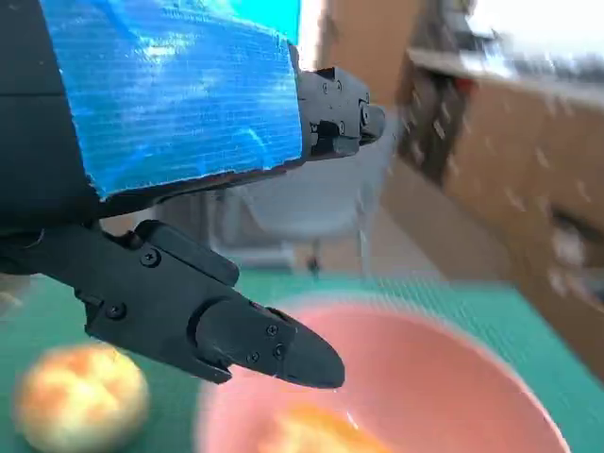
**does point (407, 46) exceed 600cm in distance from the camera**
no

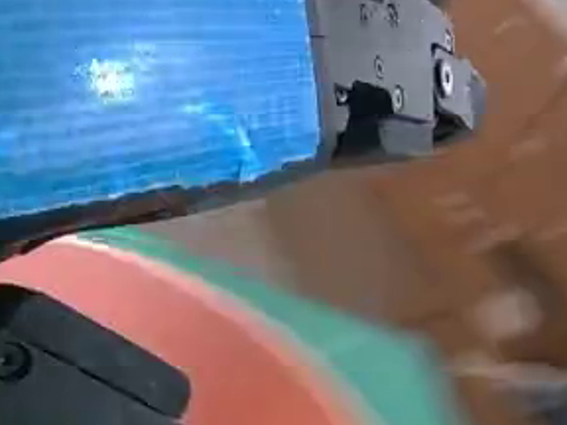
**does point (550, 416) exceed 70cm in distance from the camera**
yes

